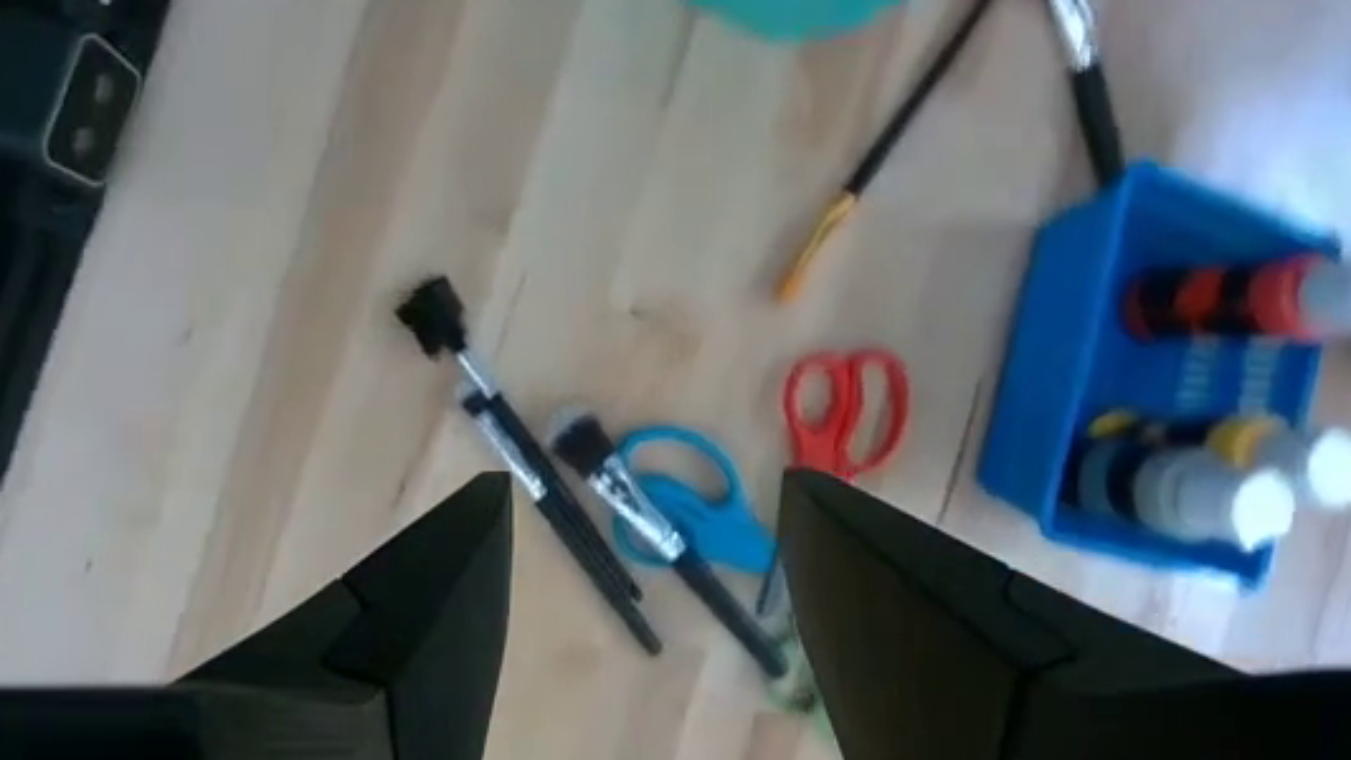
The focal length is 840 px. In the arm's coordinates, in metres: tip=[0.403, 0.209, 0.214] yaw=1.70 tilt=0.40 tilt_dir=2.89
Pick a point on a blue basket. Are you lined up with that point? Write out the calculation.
Blue basket: pixel (1083, 371)
Spot straight below the gripper: (529, 428)
Error right in the image ≈ 0.210 m
Error up in the image ≈ 0.024 m
Image right, in the arm's axes = (cos(yaw), sin(yaw)) = (cos(1.70), sin(1.70)) = (-0.129, 0.992)
Image up, in the arm's axes = (-sin(yaw), cos(yaw)) = (-0.992, -0.129)
Move = error right × image right + error up × image up = 0.210 × (-0.129, 0.992) + 0.024 × (-0.992, -0.129) = (-0.051, 0.205) m
New position = tip + move = (0.403, 0.209) + (-0.051, 0.205) = (0.352, 0.414) m
Distance to move = √((-0.051)² + 0.205²) = 0.211 m
Lined up (within 0.02 m)? 0.211 ≥ 0.02, so no
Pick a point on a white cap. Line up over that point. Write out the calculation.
White cap: pixel (1347, 290)
Spot straight below the gripper: (529, 428)
Error right in the image ≈ 0.286 m
Error up in the image ≈ 0.054 m
Image right, in the arm's axes = (cos(yaw), sin(yaw)) = (cos(1.70), sin(1.70)) = (-0.129, 0.992)
Image up, in the arm's axes = (-sin(yaw), cos(yaw)) = (-0.992, -0.129)
Move = error right × image right + error up × image up = 0.286 × (-0.129, 0.992) + 0.054 × (-0.992, -0.129) = (-0.090, 0.277) m
New position = tip + move = (0.403, 0.209) + (-0.090, 0.277) = (0.313, 0.486) m
Distance to move = √((-0.090)² + 0.277²) = 0.291 m
Lined up before moving (within 0.02 m)? 0.291 ≥ 0.02, so no
